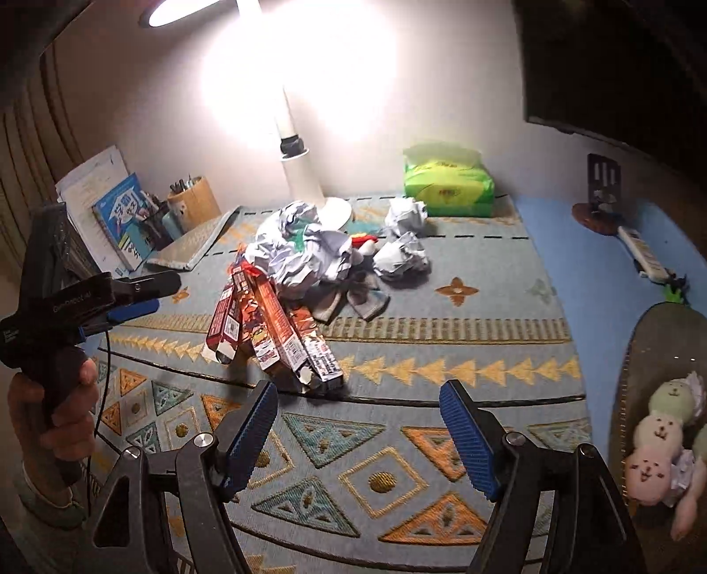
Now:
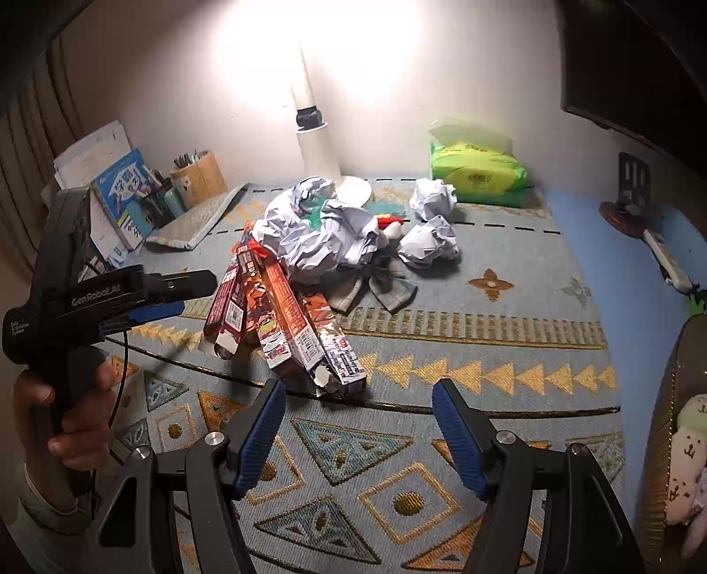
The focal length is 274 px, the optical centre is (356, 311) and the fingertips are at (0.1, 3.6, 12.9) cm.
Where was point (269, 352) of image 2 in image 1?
[261, 357]
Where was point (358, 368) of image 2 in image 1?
[336, 368]
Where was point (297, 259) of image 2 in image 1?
[283, 278]
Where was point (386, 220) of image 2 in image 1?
[361, 238]
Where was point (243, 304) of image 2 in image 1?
[239, 318]
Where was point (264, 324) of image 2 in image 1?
[257, 334]
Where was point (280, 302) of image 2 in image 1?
[271, 315]
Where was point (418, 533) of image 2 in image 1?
[392, 508]
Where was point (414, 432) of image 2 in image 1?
[385, 421]
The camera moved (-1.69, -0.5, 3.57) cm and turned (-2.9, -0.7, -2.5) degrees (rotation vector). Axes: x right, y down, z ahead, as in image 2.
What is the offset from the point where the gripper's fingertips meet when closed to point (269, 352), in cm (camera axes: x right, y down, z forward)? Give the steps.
Match in image 1: (261, 357)
Lens distortion: small
With the camera's turn undone = (261, 357) rotated by (2.9, 0.7, 2.5) degrees = (264, 339)
Shift in y = 339 - 352 = -13 px
Pixels from centre = 339 - 311 = 28 px
Depth = (focal length * move down - pixels from centre * move ahead) / shift = (274 * (-0.5) - 28 * 3.57) / (-13) = (-137 - 99.96) / (-13) = -236.96 / (-13) = 18.2 cm
Right of the camera ≈ -6.1 cm
Down from the camera ≈ 2.9 cm
From the fingertips = (right, down, depth) - fingertips = (-6.1, 2.9, 18.2) - (0.1, 3.6, 12.9) = (-6.2, -0.7, 5.3) cm
If I closed now, would that point be between the fingertips? no
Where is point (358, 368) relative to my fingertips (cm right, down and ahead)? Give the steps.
Match in image 1: (336, 368)
Lens distortion: small
With the camera's turn undone = (336, 368) rotated by (2.9, 0.7, 2.5) degrees = (337, 353)
Shift in x = 337 - 358 = -21 px
Pixels from centre = 337 - 356 = -19 px
Depth = (focal length * move right - pixels from centre * move ahead) / shift = (274 * (-1.69) - (-19) * 3.57) / (-21) = (-463.06 - (-67.83)) / (-21) = -395.23 / (-21) = 18.8 cm
Right of the camera = (x - centre x) * depth / focal length = (358 - 356) * 18.8 / 274 = 0.1 cm
Down from the camera = (y - centre y) * depth / focal length = (368 - 311) * 18.8 / 274 = 3.9 cm
From the fingertips = (right, down, depth) - fingertips = (0.1, 3.9, 18.8) - (0.1, 3.6, 12.9) = (0.0, 0.3, 5.9) cm
If I closed now, would that point be between the fingertips? no
